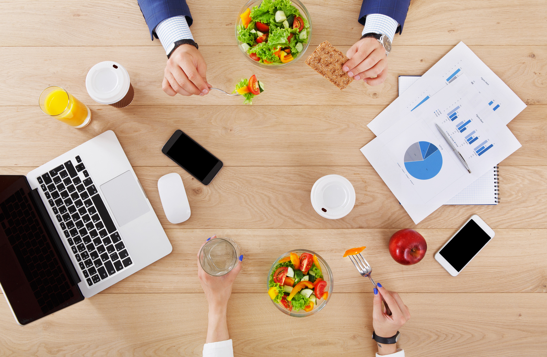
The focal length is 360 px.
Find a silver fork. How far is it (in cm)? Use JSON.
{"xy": [366, 273], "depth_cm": 80.2}
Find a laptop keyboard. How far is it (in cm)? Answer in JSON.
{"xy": [85, 220], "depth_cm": 80.5}
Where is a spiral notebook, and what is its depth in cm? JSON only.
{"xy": [476, 188], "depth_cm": 82.1}
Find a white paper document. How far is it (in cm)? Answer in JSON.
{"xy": [431, 152], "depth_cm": 82.0}
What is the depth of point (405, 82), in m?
0.826
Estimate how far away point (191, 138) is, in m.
0.830
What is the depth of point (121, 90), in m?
0.765
